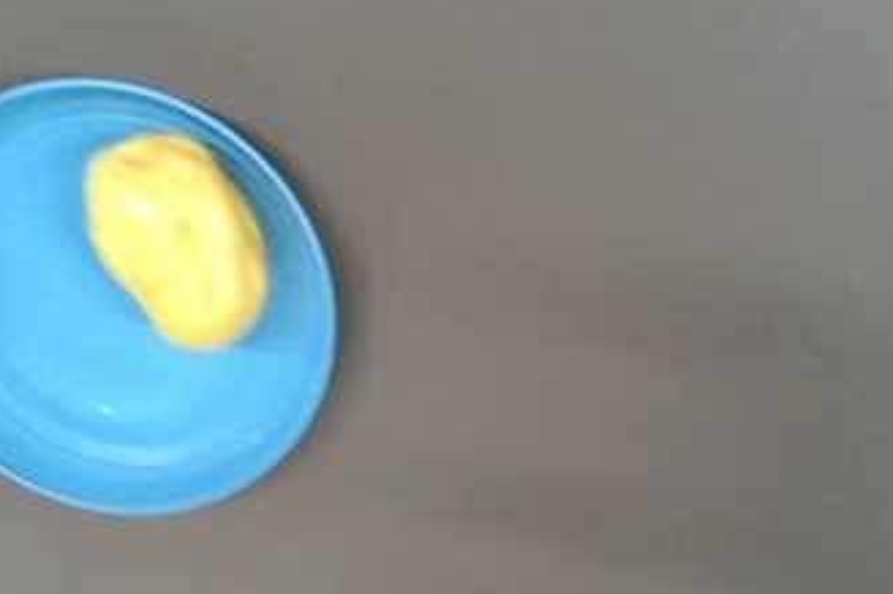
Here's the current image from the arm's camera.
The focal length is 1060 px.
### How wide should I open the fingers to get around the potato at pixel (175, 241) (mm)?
60 mm

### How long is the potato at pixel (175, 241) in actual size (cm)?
8.9 cm

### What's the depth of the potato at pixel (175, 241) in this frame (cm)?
41.4 cm

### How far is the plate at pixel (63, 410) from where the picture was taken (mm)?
496 mm

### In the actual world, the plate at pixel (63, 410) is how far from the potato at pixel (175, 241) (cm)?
12.6 cm

